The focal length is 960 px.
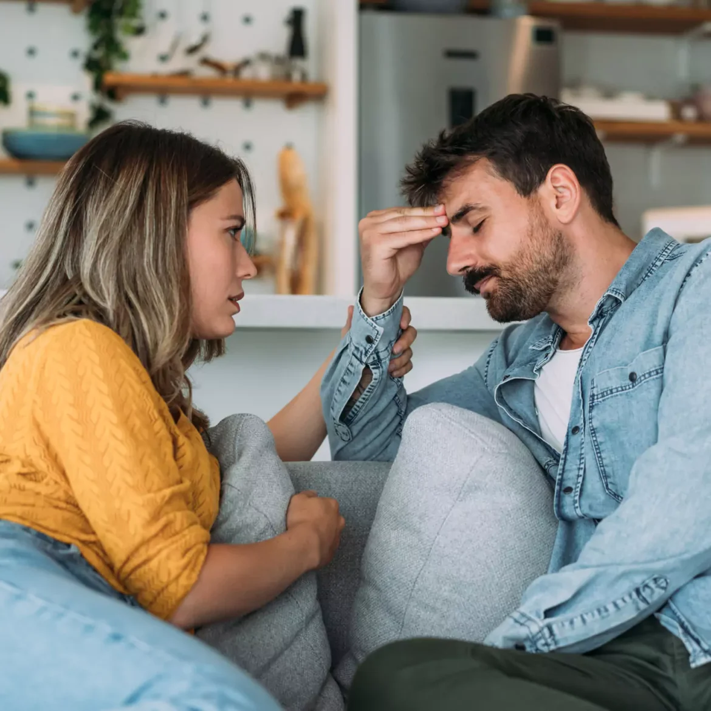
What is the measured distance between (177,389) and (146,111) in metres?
2.84

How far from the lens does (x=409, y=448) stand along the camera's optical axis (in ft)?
4.03

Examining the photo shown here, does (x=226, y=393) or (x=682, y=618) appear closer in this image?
(x=682, y=618)

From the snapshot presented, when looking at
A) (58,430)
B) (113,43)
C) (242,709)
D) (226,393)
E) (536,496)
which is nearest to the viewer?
(242,709)

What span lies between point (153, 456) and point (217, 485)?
0.73 ft

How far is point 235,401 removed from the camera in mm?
2082

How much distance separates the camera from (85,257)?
1212 mm

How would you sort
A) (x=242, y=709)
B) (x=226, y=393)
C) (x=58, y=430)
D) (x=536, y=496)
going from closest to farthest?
(x=242, y=709), (x=58, y=430), (x=536, y=496), (x=226, y=393)

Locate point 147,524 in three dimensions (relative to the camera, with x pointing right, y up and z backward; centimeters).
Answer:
(-21, -17, -98)

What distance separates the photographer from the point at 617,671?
1.06m

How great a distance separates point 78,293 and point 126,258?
7 centimetres

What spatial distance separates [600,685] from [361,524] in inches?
20.5

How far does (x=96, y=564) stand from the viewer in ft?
3.37

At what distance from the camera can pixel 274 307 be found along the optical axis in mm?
1912

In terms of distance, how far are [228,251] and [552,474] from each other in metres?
0.62

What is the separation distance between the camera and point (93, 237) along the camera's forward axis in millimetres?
1216

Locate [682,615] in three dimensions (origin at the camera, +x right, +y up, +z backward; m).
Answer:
(0.38, -0.30, -1.11)

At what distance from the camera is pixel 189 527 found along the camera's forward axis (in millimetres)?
1020

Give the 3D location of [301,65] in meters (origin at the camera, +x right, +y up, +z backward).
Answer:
(-0.22, 1.18, -3.88)

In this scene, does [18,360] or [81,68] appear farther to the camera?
[81,68]

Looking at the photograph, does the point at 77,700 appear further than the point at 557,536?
No

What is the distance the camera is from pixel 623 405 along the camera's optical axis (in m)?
1.33

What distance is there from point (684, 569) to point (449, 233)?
733 mm
